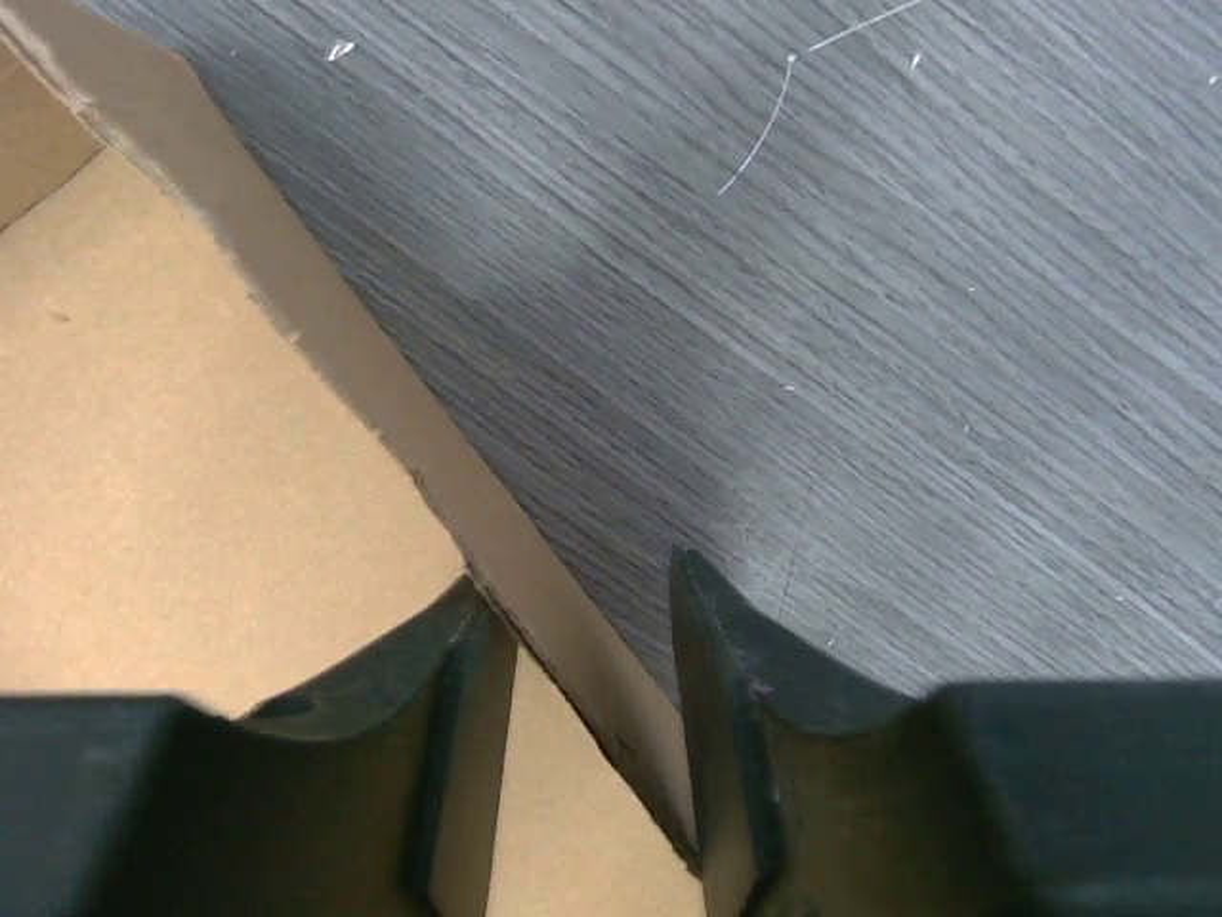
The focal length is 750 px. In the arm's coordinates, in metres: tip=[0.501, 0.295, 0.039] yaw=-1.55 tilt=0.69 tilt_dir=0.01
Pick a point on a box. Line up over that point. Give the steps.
Box: pixel (239, 488)
Where the gripper would land: (590, 532)
Error right in the image ≈ -0.076 m
Error up in the image ≈ 0.012 m
Image right, in the arm's axes = (cos(yaw), sin(yaw)) = (cos(-1.55), sin(-1.55)) = (0.021, -1.000)
Image up, in the arm's axes = (-sin(yaw), cos(yaw)) = (1.000, 0.021)
Move = error right × image right + error up × image up = -0.076 × (0.021, -1.000) + 0.012 × (1.000, 0.021) = (0.010, 0.076) m
Target = tip + move = (0.501, 0.295) + (0.010, 0.076) = (0.511, 0.371) m
Distance to move = √(0.010² + 0.076²) = 0.077 m
Already lined up (within 0.02 m)? 0.077 ≥ 0.02, so no
